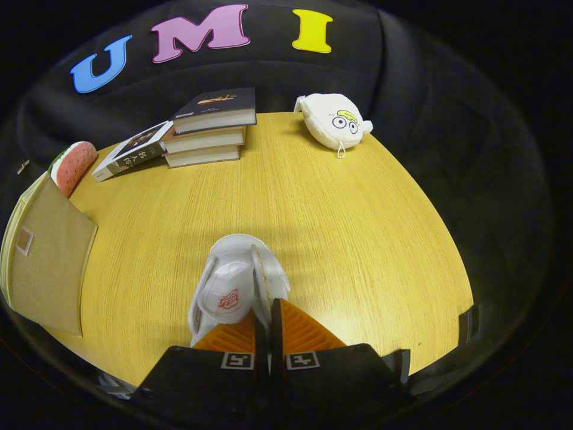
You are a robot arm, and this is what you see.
Report the depth value at the point at (171, 288). A rough figure will do.

From the lens, the point at (171, 288) is about 21cm away.

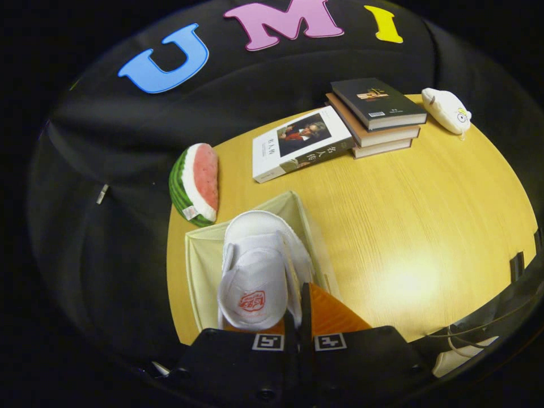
Report the depth value at the point at (332, 228). A rough figure will do.

From the lens, the point at (332, 228) is about 37cm away.

